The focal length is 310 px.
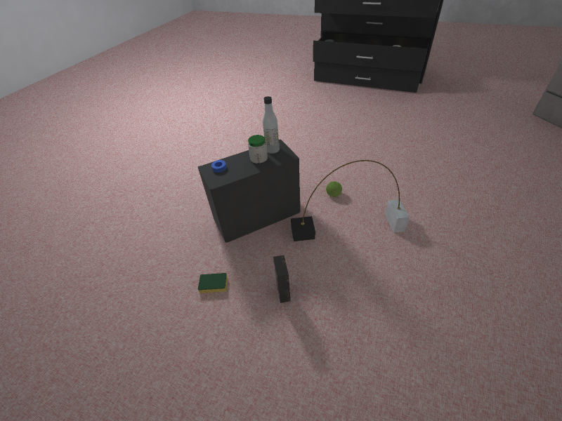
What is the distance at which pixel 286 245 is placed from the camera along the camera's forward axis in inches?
54.35

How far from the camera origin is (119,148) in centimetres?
203.1

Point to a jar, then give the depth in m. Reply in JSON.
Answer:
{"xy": [257, 149], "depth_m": 1.231}

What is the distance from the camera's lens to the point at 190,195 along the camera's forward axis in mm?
1660

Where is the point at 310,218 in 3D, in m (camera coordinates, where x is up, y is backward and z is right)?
(-0.036, -1.406, 0.131)

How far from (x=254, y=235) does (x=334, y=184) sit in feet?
1.522

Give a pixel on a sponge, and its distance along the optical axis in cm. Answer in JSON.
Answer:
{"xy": [213, 283], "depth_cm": 123.4}

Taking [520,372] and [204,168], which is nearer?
[520,372]

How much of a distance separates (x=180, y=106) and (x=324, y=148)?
1224 mm

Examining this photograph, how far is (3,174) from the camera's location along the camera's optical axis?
6.244 feet

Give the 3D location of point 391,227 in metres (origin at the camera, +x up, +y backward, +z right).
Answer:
(-0.077, -1.409, 0.497)

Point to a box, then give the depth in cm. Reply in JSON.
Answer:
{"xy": [282, 278], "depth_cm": 107.4}

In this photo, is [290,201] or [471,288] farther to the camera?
[290,201]

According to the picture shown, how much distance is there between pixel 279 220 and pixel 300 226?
0.144 m

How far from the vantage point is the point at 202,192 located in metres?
1.670

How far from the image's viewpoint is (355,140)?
1.928 metres

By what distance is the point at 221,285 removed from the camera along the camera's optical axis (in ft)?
4.010

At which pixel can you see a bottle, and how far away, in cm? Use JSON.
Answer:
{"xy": [270, 127], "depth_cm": 124.6}

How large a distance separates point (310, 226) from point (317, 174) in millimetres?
447

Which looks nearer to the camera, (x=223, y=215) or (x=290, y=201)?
(x=223, y=215)

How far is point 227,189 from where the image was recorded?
1224 millimetres
